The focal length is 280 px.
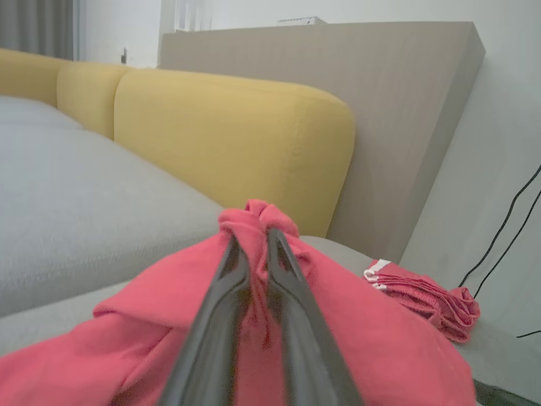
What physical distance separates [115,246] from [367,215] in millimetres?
686

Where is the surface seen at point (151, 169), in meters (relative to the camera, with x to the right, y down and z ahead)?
(-0.376, -0.106, 0.859)

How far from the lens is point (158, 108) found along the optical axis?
1029 millimetres

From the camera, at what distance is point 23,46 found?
2.46 m

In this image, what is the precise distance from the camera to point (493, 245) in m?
0.85

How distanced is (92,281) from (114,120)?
3.827 feet

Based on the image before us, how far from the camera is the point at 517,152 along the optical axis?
0.80 metres

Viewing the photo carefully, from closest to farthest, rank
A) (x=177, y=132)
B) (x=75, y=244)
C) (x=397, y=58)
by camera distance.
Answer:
(x=75, y=244) < (x=397, y=58) < (x=177, y=132)

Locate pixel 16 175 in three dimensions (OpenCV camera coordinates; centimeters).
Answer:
(-57.8, -6.4, 58.7)

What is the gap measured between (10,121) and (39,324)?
4.393ft

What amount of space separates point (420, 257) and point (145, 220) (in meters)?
0.92

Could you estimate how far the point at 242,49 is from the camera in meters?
1.14

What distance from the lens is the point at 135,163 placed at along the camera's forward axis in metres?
0.87

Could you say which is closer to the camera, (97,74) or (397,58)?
(397,58)

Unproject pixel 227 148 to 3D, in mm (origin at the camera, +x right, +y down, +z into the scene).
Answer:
(-121, -152, 779)

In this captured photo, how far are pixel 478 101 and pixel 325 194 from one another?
54.9 cm

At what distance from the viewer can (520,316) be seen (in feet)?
2.66

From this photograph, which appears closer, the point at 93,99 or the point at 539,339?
the point at 539,339

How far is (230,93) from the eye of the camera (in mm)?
791

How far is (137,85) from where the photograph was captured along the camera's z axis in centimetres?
116.8

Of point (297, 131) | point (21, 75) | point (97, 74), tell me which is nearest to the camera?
point (297, 131)

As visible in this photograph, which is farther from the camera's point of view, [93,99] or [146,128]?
[93,99]

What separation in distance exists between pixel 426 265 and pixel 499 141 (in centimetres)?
44.8
